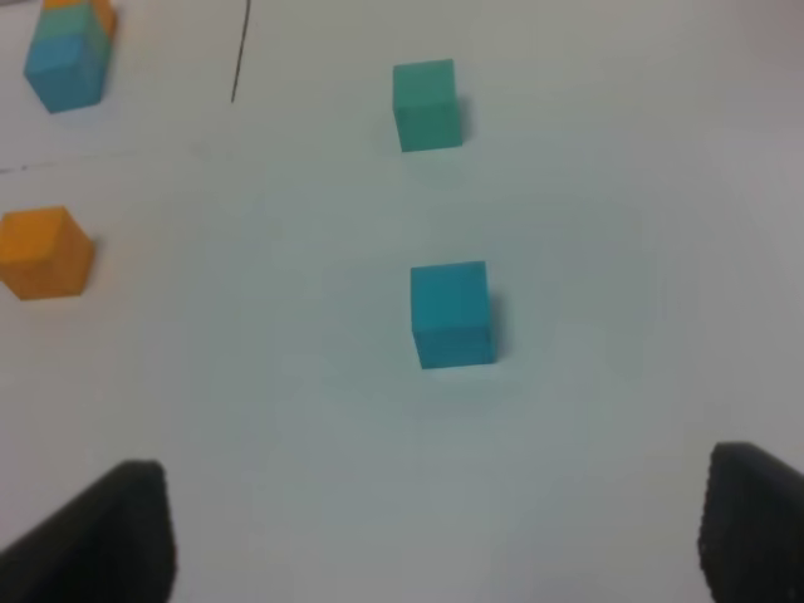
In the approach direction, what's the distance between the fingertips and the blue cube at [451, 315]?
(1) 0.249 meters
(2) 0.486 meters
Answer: 1
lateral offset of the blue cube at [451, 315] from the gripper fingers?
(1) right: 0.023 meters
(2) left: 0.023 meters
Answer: 1
